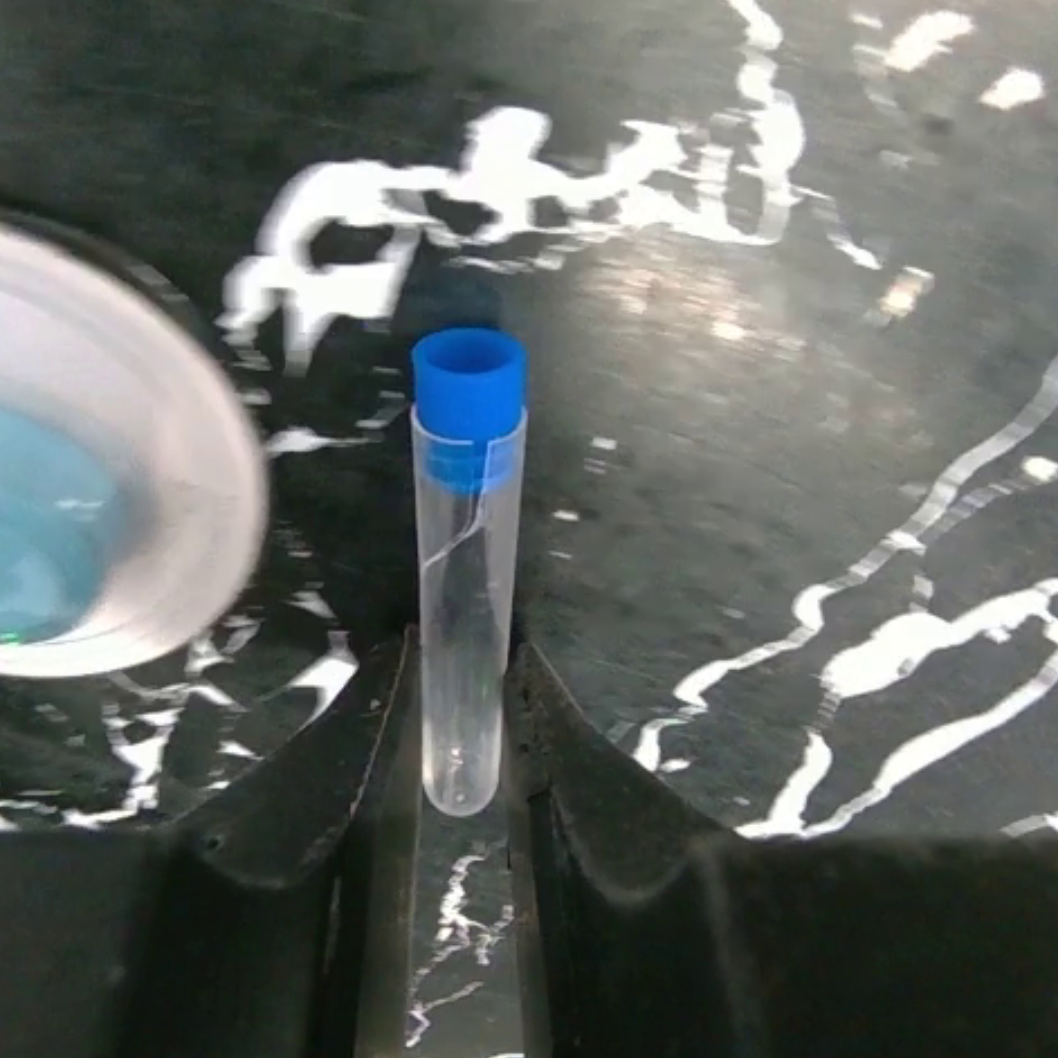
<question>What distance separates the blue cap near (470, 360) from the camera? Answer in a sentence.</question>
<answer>In this image, the depth of the blue cap near (470, 360) is roughly 4.2 in.</answer>
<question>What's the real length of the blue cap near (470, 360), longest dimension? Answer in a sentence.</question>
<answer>Based on the photo, the length of the blue cap near (470, 360) is estimated at 0.7 in.</answer>
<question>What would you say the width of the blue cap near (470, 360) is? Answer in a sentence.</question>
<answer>The width of the blue cap near (470, 360) is 0.5 in.</answer>
